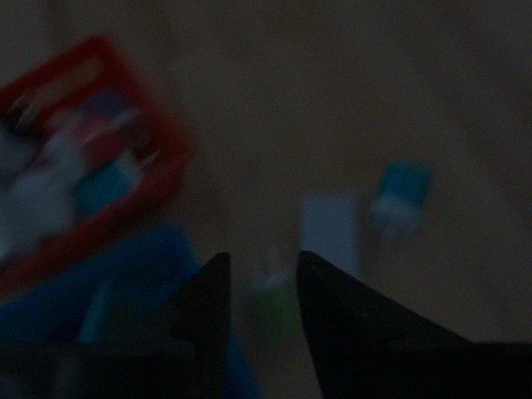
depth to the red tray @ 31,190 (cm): 20.8
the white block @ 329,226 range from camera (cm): 22.9
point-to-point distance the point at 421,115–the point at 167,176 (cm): 19.3
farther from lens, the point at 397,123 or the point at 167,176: point at 397,123
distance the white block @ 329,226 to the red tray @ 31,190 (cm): 18.7
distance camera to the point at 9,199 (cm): 19.5
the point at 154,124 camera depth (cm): 22.4
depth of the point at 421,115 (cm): 27.6
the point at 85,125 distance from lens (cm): 21.2
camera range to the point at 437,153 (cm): 26.6
